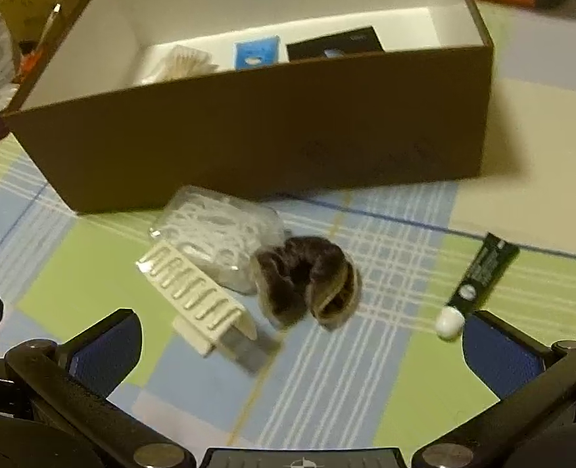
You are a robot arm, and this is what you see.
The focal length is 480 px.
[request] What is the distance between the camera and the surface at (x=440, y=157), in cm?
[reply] 32.5 centimeters
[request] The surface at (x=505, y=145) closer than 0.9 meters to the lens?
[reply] Yes
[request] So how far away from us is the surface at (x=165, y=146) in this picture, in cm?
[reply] 33.0 centimeters
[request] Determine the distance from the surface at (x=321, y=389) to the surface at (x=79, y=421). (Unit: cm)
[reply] 22.8 centimeters
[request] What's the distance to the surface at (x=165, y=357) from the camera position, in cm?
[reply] 31.3 centimeters
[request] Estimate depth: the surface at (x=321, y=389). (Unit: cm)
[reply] 28.2 centimeters
